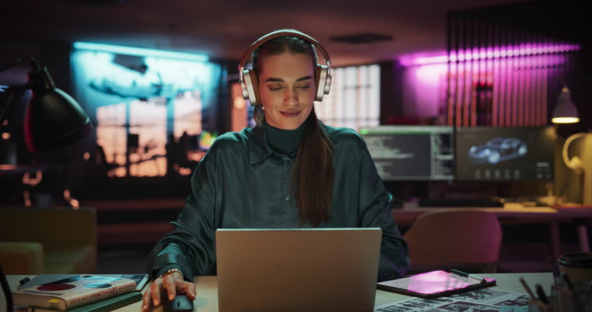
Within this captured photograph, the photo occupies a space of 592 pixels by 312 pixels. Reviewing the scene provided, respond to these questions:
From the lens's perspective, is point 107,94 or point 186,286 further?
point 107,94

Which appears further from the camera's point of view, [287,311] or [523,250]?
[523,250]

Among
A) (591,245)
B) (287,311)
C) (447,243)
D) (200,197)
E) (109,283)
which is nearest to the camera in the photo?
(287,311)

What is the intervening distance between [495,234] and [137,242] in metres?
4.35

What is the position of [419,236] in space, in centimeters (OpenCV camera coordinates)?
(59, 38, 244)

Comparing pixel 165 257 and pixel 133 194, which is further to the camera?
pixel 133 194

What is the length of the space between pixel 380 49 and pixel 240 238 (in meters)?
8.66

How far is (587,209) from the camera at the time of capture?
10.6 feet

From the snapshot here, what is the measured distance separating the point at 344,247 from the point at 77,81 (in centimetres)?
902

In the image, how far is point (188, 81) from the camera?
10062 millimetres

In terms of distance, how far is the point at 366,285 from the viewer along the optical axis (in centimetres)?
96

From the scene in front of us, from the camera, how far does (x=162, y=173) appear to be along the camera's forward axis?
961 cm

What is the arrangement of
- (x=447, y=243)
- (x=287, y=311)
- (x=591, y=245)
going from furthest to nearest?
(x=591, y=245) > (x=447, y=243) > (x=287, y=311)

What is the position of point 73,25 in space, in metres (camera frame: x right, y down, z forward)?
(-3.22, -1.89, 7.42)

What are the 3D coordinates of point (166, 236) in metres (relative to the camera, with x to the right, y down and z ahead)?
(-0.34, 0.21, 1.33)

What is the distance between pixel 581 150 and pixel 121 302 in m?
3.28

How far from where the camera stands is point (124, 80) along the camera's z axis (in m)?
9.35

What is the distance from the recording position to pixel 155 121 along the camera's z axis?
31.9ft

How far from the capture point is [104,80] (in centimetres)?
916

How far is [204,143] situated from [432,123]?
18.2ft

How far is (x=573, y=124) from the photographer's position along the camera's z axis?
4816 millimetres

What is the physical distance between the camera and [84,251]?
3371 mm

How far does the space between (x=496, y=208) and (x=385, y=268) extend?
2283 millimetres
